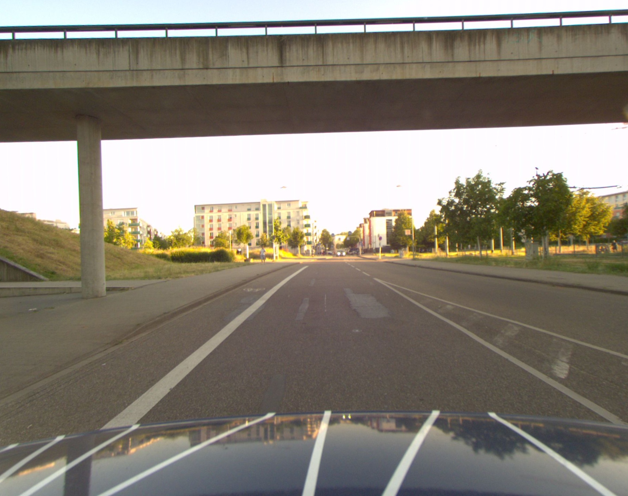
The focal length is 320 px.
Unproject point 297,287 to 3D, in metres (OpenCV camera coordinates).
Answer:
(-0.63, 1.65, 13.29)

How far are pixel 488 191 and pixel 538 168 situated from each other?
366cm

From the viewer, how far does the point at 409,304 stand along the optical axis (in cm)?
899

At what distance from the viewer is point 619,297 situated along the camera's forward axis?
9.36 metres

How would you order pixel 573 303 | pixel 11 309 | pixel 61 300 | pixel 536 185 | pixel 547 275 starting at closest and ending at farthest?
1. pixel 573 303
2. pixel 11 309
3. pixel 61 300
4. pixel 547 275
5. pixel 536 185

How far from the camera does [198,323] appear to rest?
732cm

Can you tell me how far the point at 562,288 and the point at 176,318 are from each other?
1304 cm

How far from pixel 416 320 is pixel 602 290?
817 cm

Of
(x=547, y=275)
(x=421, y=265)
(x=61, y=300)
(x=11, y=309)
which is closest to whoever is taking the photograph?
(x=11, y=309)

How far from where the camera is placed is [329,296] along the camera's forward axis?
421 inches

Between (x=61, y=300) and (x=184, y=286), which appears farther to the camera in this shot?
(x=184, y=286)

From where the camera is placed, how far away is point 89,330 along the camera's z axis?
6545 millimetres

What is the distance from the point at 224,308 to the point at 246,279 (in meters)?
6.73

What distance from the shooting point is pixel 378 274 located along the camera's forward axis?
19.0m

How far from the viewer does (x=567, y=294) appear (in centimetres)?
1024

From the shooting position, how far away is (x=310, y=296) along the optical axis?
35.3 ft

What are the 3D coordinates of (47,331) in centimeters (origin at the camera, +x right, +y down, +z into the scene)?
(-523, 165, 657)

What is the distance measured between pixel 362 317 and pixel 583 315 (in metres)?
5.19

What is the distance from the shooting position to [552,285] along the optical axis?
39.3 feet

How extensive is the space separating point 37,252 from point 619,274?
29207mm

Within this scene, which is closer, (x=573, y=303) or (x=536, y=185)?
(x=573, y=303)

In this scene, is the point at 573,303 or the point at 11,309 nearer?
the point at 573,303

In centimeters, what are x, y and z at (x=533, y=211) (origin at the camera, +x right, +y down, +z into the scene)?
(1364, -223, 1916)
